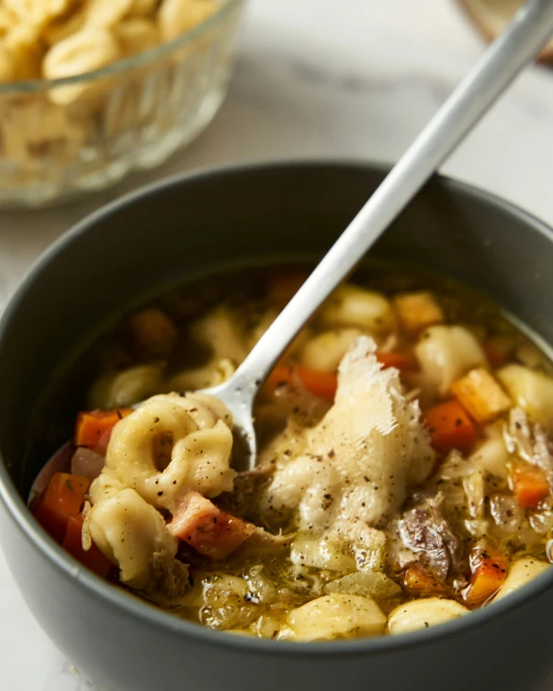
What's the camera depth reading for the meat chunk at (355, 452)?
Answer:
About 372 mm.
